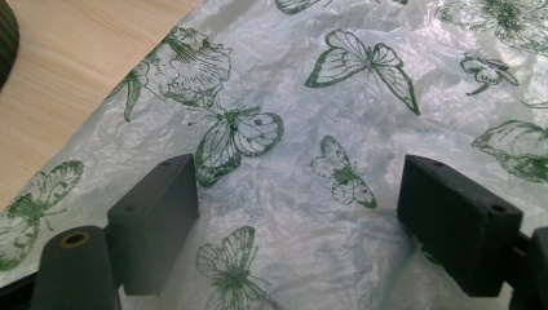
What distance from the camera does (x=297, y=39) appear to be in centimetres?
13.4

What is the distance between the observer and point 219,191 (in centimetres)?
9.3

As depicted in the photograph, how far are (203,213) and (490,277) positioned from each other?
0.257 feet

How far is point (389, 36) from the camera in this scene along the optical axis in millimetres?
135

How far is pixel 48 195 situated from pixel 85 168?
0.069ft

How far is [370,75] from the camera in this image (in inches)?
4.66

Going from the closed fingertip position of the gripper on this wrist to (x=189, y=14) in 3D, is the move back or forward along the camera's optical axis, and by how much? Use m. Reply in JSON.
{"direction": "forward", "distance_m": 0.046}

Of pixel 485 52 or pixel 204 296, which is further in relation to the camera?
pixel 485 52

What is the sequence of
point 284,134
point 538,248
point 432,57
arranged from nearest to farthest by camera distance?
point 538,248
point 284,134
point 432,57

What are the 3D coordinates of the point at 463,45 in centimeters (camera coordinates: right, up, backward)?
(9.1, 5.2, -13.3)

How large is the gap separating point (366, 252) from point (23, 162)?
0.14 metres

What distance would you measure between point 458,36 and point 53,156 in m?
0.19

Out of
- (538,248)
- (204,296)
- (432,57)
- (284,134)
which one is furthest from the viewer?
(432,57)

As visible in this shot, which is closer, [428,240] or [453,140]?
[428,240]

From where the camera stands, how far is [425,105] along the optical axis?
0.11 m

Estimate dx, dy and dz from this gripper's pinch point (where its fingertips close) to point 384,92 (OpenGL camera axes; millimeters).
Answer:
(36, 32, -1)

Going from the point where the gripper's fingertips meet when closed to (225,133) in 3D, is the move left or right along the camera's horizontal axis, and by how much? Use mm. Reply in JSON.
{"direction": "left", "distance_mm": 26}

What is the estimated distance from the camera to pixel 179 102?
0.353 feet

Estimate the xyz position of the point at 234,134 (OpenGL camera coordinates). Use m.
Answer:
(-0.014, 0.007, -0.100)

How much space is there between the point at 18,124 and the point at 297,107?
12.3 cm

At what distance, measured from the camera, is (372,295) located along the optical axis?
0.08m

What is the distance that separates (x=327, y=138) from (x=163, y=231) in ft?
0.20

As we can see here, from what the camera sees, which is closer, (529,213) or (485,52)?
(529,213)

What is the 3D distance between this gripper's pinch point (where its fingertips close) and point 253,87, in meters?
0.04

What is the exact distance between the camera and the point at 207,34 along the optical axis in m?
0.14

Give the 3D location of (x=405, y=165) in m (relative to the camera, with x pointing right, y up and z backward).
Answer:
(0.041, -0.004, -0.087)

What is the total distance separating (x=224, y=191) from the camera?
0.305 feet
